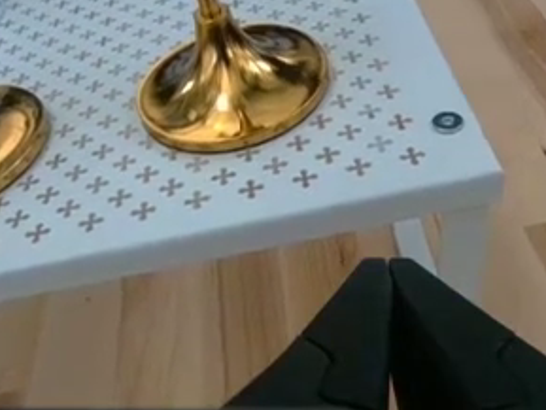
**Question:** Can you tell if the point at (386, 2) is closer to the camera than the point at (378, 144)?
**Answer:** No.

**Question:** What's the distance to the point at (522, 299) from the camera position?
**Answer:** 308 millimeters.

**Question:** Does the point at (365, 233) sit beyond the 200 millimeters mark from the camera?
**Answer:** Yes.

